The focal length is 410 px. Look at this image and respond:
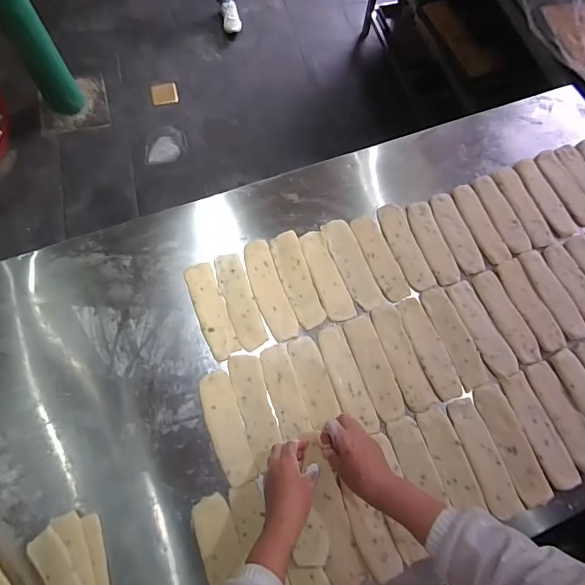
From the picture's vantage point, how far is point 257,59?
2110 millimetres

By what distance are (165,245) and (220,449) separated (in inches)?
15.78

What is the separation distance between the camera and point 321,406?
717mm

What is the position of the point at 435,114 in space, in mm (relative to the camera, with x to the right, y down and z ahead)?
(680, -846, 1927)

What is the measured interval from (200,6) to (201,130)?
871 mm

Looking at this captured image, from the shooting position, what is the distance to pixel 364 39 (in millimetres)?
2135

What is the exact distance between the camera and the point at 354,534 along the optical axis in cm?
64.8

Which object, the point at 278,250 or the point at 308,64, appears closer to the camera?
the point at 278,250

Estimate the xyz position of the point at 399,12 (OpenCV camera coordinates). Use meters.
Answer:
(0.553, -1.445, 2.089)

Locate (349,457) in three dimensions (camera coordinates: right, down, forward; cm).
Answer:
(8.2, 23.6, 58.1)

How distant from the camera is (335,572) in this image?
0.627 metres

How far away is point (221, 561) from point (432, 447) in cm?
38.5

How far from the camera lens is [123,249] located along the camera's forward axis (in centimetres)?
80.8

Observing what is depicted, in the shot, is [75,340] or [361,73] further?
[361,73]

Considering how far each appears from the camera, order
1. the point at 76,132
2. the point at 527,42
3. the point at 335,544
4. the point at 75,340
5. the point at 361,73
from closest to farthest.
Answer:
the point at 335,544, the point at 75,340, the point at 527,42, the point at 76,132, the point at 361,73

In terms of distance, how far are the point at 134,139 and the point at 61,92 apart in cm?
35.1

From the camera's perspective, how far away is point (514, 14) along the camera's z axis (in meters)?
1.210

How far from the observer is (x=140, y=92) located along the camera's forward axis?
76.84 inches

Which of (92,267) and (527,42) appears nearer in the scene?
(92,267)

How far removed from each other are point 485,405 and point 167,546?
584 mm

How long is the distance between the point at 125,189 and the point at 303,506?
1.592 metres

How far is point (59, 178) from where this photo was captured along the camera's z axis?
5.740 ft

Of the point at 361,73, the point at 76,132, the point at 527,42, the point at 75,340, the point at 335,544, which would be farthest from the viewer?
the point at 361,73
